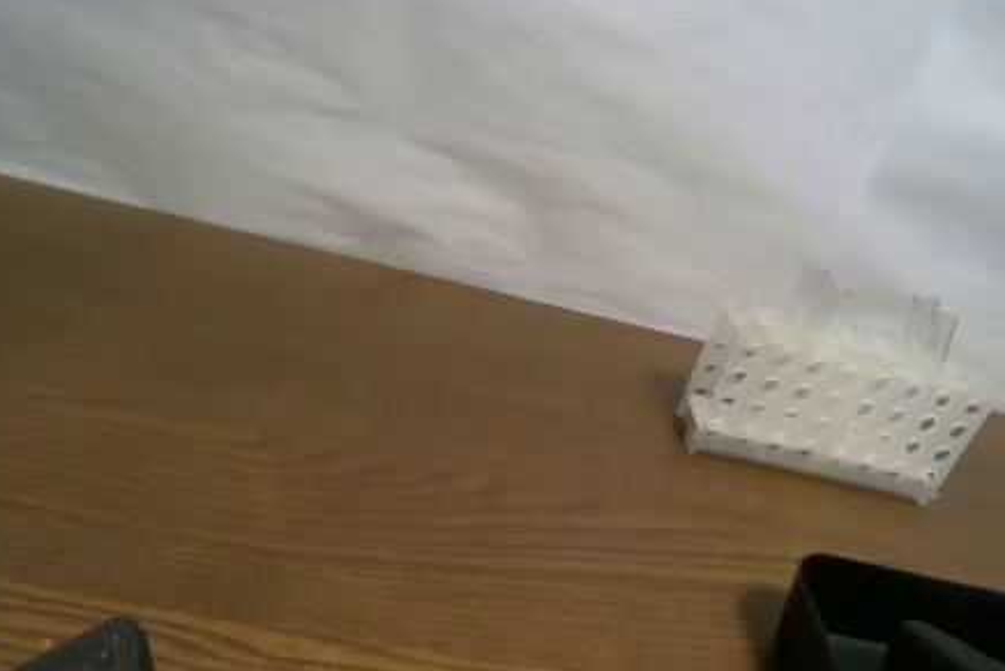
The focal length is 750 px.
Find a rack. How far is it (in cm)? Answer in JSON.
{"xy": [837, 402], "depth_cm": 49.0}
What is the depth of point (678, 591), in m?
0.383
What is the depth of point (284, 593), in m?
0.320
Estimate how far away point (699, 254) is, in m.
0.626
